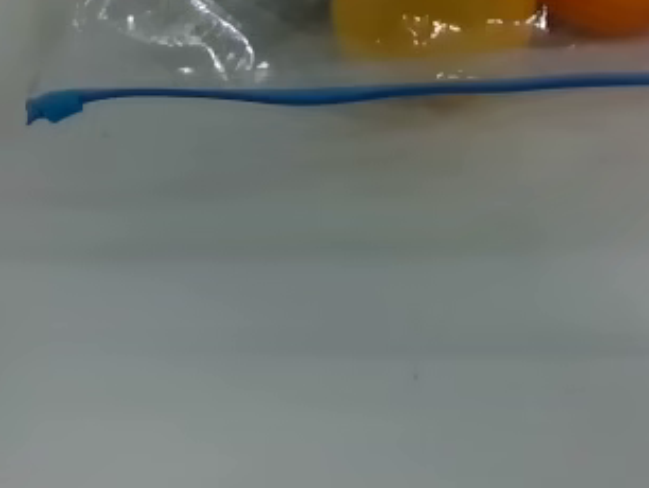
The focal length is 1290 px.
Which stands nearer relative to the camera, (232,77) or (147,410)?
(147,410)

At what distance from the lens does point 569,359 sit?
0.39 meters

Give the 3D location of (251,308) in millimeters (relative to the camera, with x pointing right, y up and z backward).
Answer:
(-22, -20, -391)

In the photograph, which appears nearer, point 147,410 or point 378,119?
point 147,410

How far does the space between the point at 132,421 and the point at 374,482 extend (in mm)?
70

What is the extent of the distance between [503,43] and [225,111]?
10.3 cm

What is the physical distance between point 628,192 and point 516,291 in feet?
0.20

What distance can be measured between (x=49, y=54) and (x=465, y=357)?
18.9cm

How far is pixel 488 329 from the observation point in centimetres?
39.1

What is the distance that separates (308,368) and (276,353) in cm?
1.1

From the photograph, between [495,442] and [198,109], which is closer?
[495,442]

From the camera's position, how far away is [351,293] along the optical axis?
0.40 m

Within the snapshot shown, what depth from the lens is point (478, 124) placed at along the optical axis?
0.45 m

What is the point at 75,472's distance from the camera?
1.152 feet

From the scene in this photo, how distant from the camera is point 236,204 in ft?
1.37

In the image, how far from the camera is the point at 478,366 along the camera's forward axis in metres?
0.38

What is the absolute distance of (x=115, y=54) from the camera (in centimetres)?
46.1

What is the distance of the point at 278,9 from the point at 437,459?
0.18 metres

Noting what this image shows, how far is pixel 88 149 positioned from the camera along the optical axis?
1.414ft

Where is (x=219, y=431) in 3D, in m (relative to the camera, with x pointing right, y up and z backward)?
(-0.030, -0.053, -0.362)

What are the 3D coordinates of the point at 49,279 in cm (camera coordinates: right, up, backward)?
(-8.4, -1.1, -39.4)
